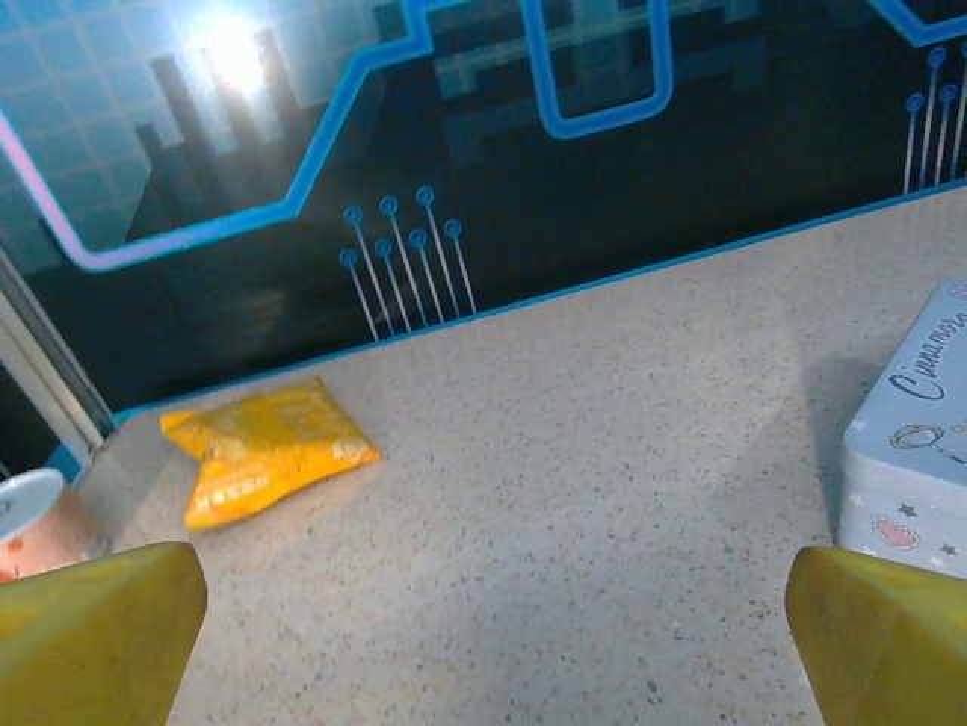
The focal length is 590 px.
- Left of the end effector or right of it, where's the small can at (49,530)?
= left
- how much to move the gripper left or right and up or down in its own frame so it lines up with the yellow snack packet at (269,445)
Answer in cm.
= 15.6 left, 16.6 down
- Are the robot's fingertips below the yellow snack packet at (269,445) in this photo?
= yes
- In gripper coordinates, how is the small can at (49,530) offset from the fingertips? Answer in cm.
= 28.5 left, 19.3 down, 21.1 forward
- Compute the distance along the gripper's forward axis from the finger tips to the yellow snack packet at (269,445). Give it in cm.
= 26.9
